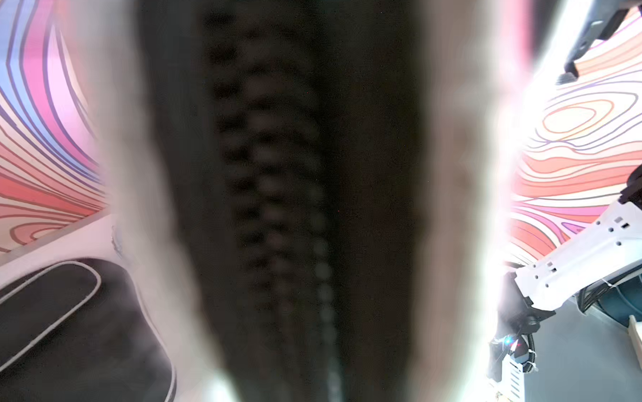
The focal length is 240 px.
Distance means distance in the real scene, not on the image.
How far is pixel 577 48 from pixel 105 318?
54.4 cm

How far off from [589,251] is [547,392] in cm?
31.7

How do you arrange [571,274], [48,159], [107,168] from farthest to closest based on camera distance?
[48,159]
[571,274]
[107,168]

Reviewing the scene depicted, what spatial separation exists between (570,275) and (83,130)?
2.718 ft

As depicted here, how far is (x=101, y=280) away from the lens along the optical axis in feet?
1.24

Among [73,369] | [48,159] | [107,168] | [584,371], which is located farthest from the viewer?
[584,371]

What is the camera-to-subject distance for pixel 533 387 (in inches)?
17.83

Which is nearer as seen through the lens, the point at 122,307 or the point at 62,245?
the point at 122,307

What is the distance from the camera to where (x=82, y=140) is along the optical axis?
441mm

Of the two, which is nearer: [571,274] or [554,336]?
[571,274]

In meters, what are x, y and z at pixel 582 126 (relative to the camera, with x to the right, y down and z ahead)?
(0.587, -0.157, 0.516)

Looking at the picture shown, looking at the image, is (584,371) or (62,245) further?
(584,371)

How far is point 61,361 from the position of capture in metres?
0.31

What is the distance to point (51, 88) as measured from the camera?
15.00 inches

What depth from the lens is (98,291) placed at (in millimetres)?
367

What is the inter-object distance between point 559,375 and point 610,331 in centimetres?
27.6

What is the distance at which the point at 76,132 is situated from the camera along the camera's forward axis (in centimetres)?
42.9

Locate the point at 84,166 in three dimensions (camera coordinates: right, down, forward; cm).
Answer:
(-44.0, -5.9, 46.1)

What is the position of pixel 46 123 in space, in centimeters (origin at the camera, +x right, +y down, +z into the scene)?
(-43.4, -11.4, 39.5)

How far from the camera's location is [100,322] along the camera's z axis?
1.128 feet

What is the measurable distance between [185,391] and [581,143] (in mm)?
889

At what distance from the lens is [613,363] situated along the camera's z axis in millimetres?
528
